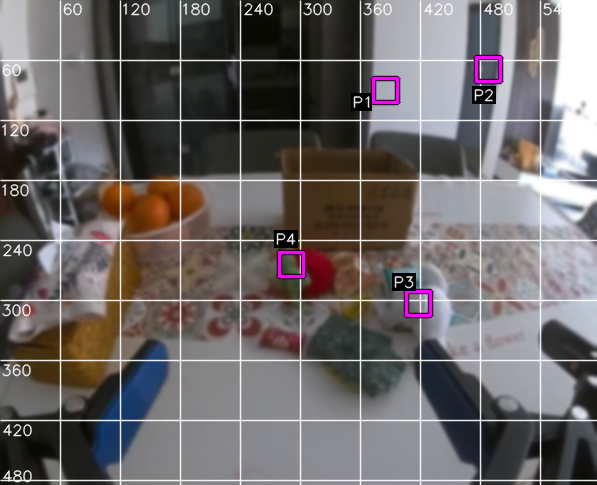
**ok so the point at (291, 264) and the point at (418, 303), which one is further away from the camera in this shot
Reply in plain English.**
The point at (291, 264), I'd say.

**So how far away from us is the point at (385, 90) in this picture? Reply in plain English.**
Its depth is about 57.7 inches.

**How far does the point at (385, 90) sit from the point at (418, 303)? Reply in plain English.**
My estimate is 58.4 inches.

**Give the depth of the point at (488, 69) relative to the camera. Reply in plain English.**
I'd estimate 98.2 inches.

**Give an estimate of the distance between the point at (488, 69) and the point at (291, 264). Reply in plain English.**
The distance is about 144.2 inches.

